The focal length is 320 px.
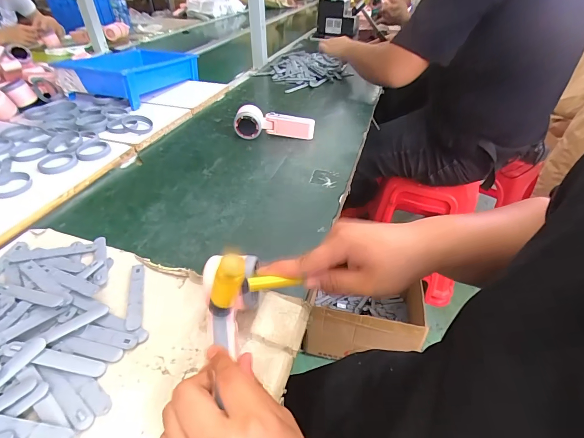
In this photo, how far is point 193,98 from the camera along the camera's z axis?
0.933 meters

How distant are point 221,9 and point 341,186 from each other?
2.405 meters

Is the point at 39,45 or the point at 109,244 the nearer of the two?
the point at 109,244

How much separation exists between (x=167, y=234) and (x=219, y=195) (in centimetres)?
11.2

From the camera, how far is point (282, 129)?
0.677 m

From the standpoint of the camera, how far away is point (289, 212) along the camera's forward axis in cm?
50.4

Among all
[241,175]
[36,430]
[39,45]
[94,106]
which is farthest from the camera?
[39,45]

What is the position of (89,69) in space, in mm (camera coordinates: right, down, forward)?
(-454, -336, 722)

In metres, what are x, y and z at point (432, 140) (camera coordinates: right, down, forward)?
(0.379, -0.213, 0.868)

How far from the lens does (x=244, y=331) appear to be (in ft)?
1.123

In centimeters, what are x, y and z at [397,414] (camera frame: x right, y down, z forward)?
(10.7, 19.7, 32.5)

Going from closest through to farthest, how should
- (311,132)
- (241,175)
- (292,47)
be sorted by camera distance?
(241,175), (311,132), (292,47)

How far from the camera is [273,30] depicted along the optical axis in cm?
227.9

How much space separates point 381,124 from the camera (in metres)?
1.001

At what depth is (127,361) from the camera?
0.313 m

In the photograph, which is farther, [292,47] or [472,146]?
[292,47]

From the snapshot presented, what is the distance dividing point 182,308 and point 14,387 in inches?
5.99

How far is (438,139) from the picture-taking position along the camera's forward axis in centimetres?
86.5

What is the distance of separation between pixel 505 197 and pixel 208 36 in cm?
221.7

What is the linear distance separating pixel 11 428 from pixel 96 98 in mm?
729

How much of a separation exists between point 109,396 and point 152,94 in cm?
75.2

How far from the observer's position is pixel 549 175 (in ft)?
5.190

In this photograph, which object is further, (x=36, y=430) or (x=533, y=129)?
(x=533, y=129)
